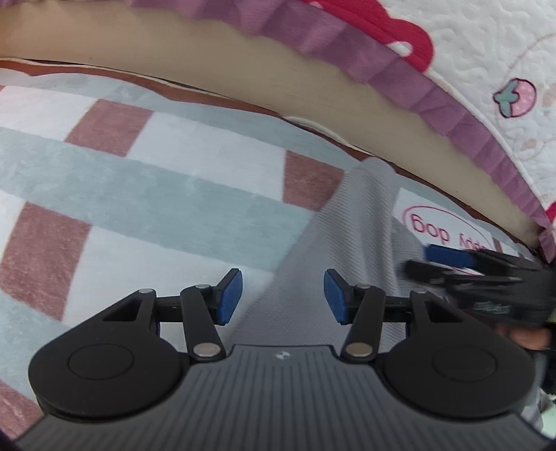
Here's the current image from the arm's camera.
[request] Q: distance between the surface at (466, 122) and the surface at (206, 238)?
A: 81.9 in
B: 12.3 in
C: 43.5 in
D: 23.1 in
[reply] B
[request] Find the real distance, not the image one, between the surface at (322, 363) and the surface at (456, 170).
A: 14.4 in
B: 9.8 in
C: 4.6 in
D: 6.7 in
[reply] A
[request] Find the depth of the surface at (466, 122).
A: 4.4 in
B: 1.0 in
C: 9.3 in
D: 2.1 in
[reply] C
[request] Has the surface at (322, 363) got more than 5 in of space between it and the camera?
A: Yes
B: No
[reply] B
[request] Which is the more distant of the surface at (206, 238) and the surface at (197, 299)?
A: the surface at (206, 238)
B: the surface at (197, 299)
[reply] A
